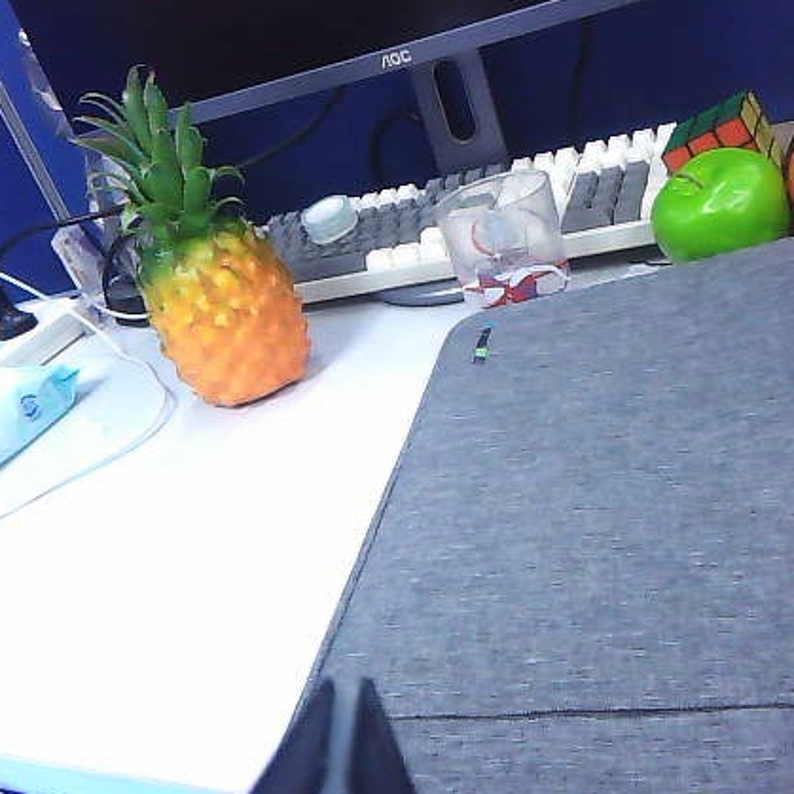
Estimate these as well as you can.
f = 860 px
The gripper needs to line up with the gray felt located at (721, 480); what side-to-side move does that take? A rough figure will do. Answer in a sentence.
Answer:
The left/right displacement of the gray felt located at (721, 480) relative to the tool tip is 125 millimetres to the right.
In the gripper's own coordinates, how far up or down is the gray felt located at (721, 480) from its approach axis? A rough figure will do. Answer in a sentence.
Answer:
The gripper's vertical error to the gray felt located at (721, 480), expressed in its own frame, is 145 millimetres down.
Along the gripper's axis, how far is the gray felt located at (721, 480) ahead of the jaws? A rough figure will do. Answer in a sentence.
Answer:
Along the tool axis, the gray felt located at (721, 480) sits beyond the tool tip by 215 millimetres.
